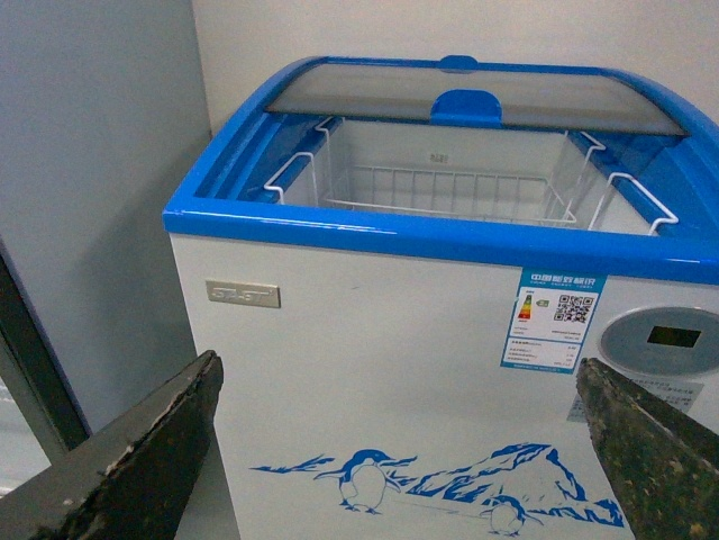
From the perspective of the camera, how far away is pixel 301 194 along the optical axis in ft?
1.93

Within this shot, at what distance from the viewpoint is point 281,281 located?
0.41 metres

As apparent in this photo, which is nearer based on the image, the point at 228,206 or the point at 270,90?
the point at 228,206

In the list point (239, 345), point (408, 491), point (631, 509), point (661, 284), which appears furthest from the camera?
point (408, 491)

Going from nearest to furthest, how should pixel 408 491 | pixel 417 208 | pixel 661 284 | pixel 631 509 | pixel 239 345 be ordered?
1. pixel 631 509
2. pixel 661 284
3. pixel 239 345
4. pixel 408 491
5. pixel 417 208

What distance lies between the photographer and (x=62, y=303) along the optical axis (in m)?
0.58

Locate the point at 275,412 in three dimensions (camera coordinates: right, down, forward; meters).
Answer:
(-0.093, 0.151, 0.496)

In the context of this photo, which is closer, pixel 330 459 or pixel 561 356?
pixel 561 356

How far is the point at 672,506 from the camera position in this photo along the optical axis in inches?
2.91

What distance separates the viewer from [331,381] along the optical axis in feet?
1.50

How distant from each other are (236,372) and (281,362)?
0.183ft

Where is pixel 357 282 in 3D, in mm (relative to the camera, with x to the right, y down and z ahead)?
(-1, 6, 393)

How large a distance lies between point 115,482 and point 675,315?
41.5 centimetres

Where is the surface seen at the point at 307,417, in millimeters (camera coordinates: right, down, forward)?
(-57, 156, 493)

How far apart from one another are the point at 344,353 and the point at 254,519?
1.165ft

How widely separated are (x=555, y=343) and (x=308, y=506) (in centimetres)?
39.7

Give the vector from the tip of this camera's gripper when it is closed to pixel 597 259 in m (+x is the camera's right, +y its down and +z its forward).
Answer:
(0.174, -0.034, 0.241)

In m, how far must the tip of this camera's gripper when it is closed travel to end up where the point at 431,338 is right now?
0.31

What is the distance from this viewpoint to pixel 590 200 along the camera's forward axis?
644 mm

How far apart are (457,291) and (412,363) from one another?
0.09 metres

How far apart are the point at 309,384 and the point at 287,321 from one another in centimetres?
8.0

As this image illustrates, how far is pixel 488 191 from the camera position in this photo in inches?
33.78

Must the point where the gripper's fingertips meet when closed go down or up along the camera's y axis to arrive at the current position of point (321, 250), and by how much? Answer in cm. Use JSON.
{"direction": "up", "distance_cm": 4.3}

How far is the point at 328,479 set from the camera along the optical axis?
549 mm

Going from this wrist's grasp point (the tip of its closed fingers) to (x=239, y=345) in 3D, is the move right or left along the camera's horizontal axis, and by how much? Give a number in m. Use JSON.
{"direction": "left", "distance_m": 0.130}

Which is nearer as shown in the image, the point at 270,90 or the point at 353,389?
the point at 353,389

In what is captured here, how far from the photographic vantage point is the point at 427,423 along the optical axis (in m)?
0.47
